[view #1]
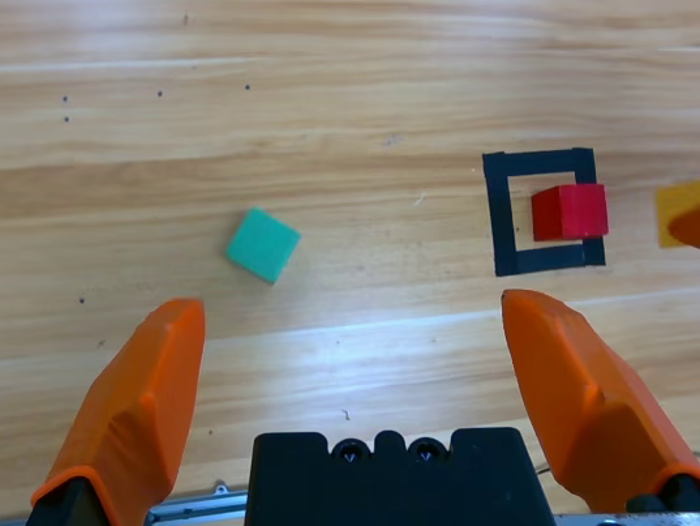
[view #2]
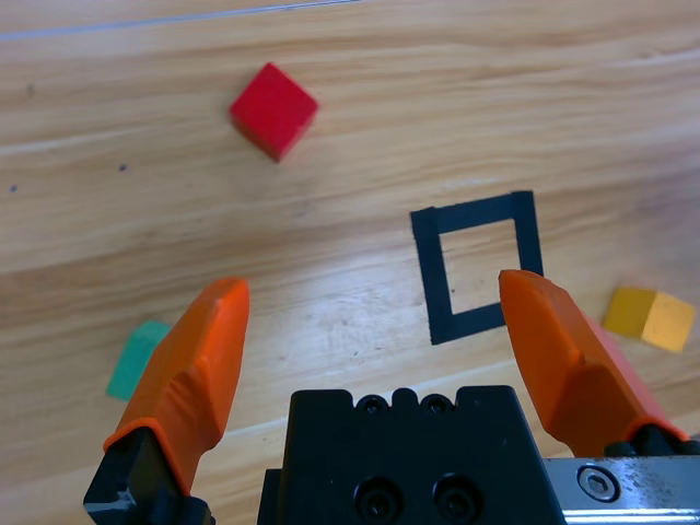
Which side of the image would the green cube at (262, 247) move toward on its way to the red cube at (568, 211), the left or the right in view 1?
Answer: right
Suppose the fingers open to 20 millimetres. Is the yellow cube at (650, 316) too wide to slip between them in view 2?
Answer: yep
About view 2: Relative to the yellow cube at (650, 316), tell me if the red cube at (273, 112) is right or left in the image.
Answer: left
